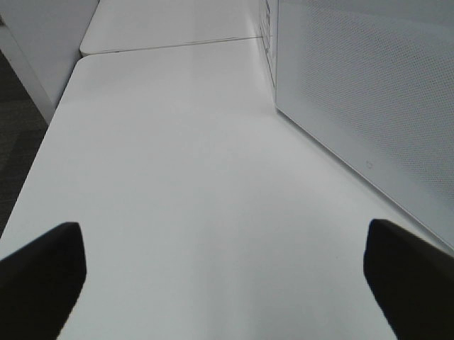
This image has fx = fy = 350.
Is the microwave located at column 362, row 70 inside 21 centimetres of the manipulator's finger tips?
Options: No | Yes
-> No
